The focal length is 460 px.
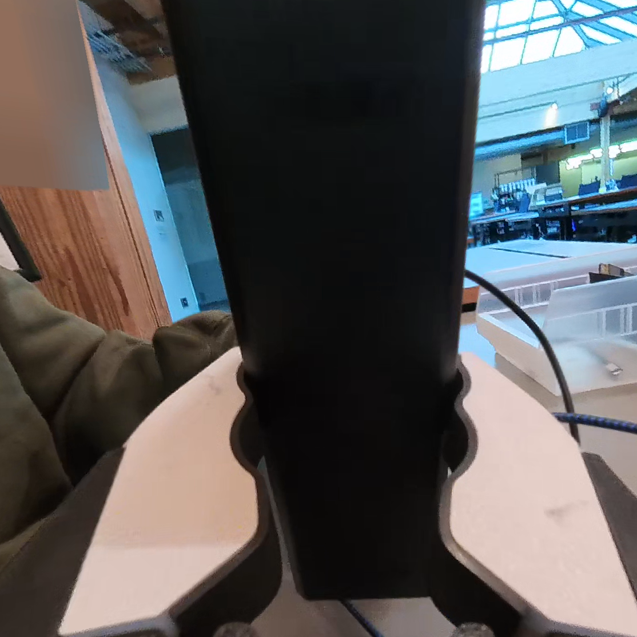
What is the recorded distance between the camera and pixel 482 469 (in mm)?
81

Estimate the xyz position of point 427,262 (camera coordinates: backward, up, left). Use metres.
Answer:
(-0.092, 0.010, -0.022)

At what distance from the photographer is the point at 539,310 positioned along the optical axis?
589 millimetres

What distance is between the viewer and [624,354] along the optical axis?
0.40 meters

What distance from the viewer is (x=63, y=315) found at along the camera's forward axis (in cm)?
39.2

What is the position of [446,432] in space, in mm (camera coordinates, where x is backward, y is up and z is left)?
(-109, -29, -32)

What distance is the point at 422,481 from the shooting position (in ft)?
0.37

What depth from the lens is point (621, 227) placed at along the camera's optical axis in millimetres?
3412

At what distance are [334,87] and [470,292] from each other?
852 millimetres

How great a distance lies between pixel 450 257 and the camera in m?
0.09

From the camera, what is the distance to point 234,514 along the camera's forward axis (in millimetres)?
74

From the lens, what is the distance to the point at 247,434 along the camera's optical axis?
0.323ft

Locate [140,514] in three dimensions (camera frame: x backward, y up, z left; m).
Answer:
(-0.075, -0.033, 0.029)

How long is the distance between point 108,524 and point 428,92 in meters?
0.09
